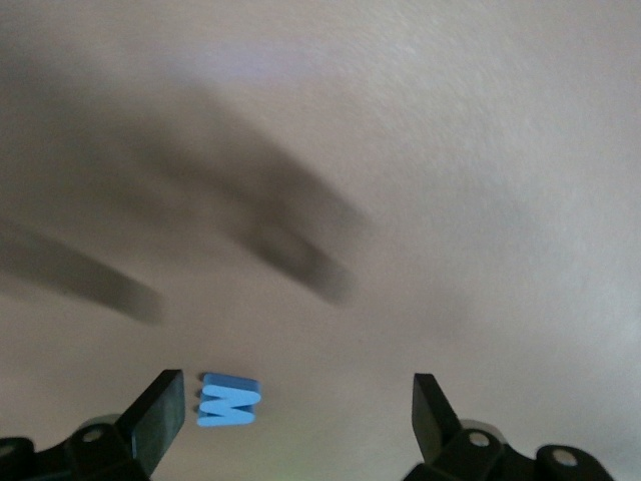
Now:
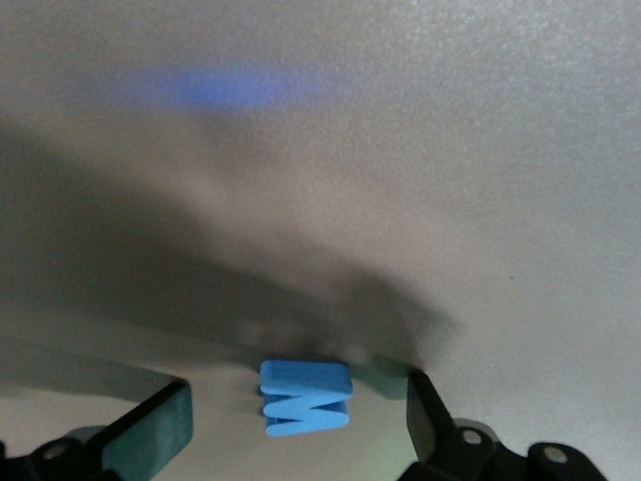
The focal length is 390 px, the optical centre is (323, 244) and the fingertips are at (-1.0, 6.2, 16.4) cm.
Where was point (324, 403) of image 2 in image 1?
[240, 405]
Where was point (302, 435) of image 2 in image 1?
[221, 427]
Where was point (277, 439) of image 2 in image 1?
[204, 428]
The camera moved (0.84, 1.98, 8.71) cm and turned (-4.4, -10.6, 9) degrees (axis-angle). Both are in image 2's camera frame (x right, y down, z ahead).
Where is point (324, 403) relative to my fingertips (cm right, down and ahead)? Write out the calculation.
Match in image 1: (240, 405)
Lens distortion: small
With the camera's turn undone = (240, 405) rotated by (4.4, 10.6, -9) degrees = (337, 374)
Parallax in y = 374 - 403 = -29 px
Pixels from centre = 374 - 244 = 130 px
Depth = (focal length * move down - pixels from centre * move ahead) / parallax = (390 * 1.98 - 130 * 8.71) / (-29) = (772.2 - 1132.3) / (-29) = -360.1 / (-29) = 12.4 cm
Right of the camera = (x - centre x) * depth / focal length = (324 - 323) * 12.4 / 390 = 0.0 cm
Down from the camera = (y - centre y) * depth / focal length = (403 - 244) * 12.4 / 390 = 5.1 cm
Offset = (right, down, depth) - fingertips = (0.0, 5.1, 12.4) - (-1.0, 6.2, 16.4) = (1.0, -1.1, -4.0) cm
Between the fingers? maybe
